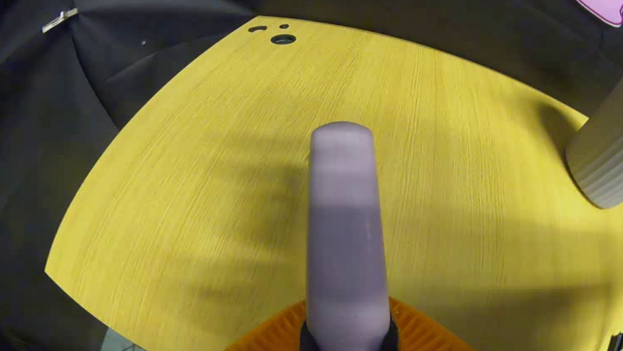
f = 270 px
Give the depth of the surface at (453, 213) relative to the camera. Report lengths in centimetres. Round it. It's roughly 29 cm from the lens.
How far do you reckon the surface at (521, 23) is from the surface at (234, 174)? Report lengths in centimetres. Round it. Around 61 cm, point to point.
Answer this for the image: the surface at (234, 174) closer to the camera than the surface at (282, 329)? no
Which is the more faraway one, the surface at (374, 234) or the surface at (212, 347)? The surface at (212, 347), it's more distant.
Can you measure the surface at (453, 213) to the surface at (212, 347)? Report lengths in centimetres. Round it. The distance is about 32 cm.
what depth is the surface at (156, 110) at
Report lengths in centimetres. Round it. 39 cm, roughly.
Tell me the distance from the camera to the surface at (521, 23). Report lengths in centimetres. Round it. The surface at (521, 23) sits about 32 cm away.
